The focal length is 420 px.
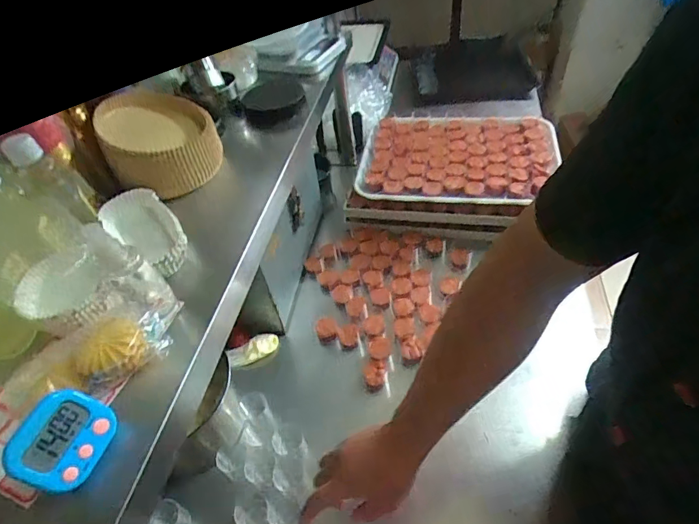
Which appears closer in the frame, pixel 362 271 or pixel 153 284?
pixel 153 284

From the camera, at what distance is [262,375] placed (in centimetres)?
73.6

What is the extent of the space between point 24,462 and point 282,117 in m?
0.58

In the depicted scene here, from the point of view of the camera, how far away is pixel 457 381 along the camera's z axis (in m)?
0.46

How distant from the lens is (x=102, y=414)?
0.35m

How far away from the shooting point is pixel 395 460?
490 mm

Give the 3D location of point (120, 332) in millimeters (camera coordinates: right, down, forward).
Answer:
(-217, 67, 400)

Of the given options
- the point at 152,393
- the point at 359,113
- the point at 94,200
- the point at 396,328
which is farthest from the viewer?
the point at 359,113

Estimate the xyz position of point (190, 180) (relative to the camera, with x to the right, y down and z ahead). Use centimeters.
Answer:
(-21.9, -11.2, 58.0)

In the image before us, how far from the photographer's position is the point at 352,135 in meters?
1.23

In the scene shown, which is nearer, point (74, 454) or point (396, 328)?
point (74, 454)

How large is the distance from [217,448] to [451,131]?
2.609ft

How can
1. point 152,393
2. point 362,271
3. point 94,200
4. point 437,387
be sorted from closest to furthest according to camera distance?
point 152,393 < point 437,387 < point 94,200 < point 362,271

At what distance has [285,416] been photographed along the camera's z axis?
0.73 meters

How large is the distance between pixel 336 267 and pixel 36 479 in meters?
0.60

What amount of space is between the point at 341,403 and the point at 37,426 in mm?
486

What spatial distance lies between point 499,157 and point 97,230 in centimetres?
77.7

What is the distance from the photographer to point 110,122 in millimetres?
615

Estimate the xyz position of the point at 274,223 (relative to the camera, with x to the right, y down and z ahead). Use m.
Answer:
(-0.133, -0.069, 0.756)

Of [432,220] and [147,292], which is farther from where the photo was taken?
[432,220]

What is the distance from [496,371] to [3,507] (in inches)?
18.13

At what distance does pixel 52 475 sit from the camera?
1.049 ft

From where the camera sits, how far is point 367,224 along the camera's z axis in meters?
0.92
